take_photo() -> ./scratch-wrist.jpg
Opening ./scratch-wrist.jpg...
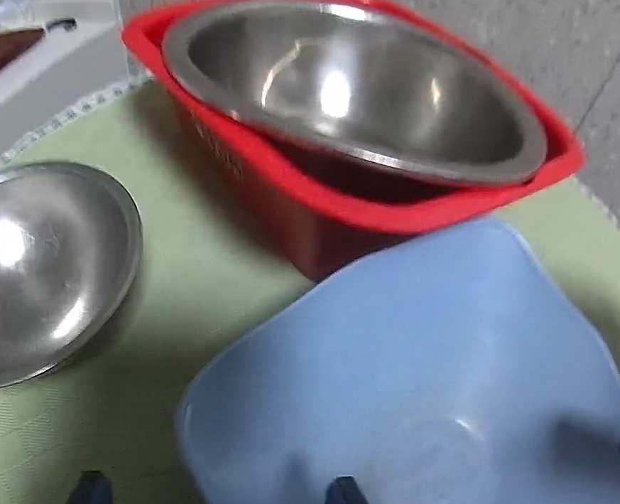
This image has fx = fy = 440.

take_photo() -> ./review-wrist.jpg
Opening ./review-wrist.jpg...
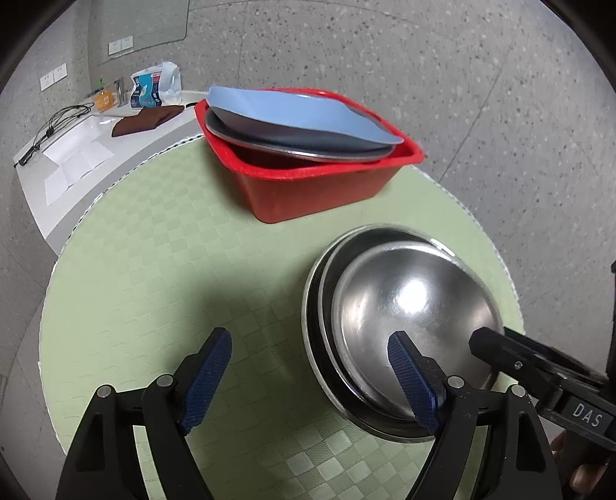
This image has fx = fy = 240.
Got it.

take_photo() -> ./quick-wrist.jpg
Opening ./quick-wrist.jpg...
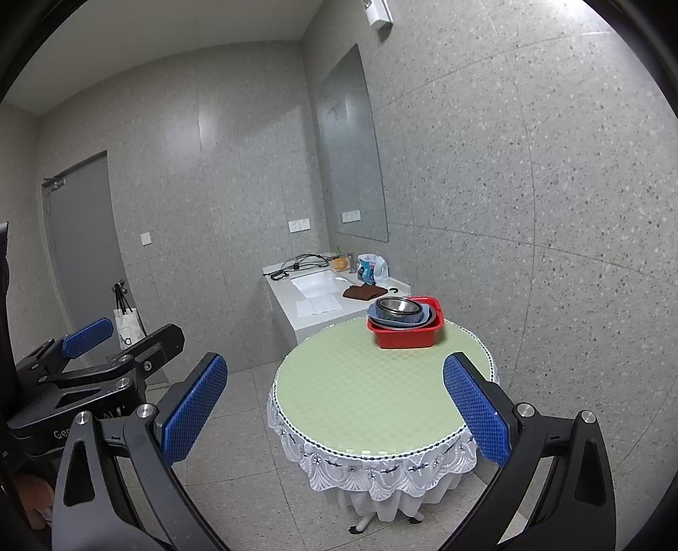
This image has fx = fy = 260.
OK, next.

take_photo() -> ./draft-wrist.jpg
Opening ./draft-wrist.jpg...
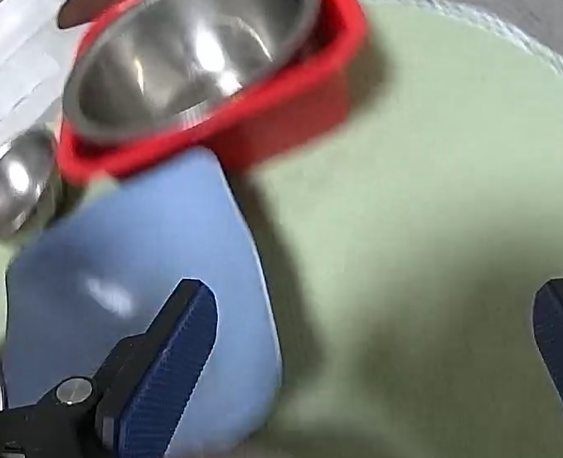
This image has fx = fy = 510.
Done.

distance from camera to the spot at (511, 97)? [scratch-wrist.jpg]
26.5 cm
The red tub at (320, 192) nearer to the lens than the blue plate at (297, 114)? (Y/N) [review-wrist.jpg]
Y
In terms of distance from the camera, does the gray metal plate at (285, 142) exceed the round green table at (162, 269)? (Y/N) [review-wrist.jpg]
N
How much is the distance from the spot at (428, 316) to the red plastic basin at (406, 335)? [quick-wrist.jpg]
8.8 cm
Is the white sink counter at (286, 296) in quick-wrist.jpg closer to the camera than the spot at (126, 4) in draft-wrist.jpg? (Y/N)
N
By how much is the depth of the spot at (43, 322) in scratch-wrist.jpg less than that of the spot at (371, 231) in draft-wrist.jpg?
9.6 cm
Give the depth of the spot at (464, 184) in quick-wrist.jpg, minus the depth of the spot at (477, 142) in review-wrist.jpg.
40.4 cm
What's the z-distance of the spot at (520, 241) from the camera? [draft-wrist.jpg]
25.8 cm
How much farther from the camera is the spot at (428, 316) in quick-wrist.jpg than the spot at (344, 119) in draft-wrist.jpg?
36.6 cm
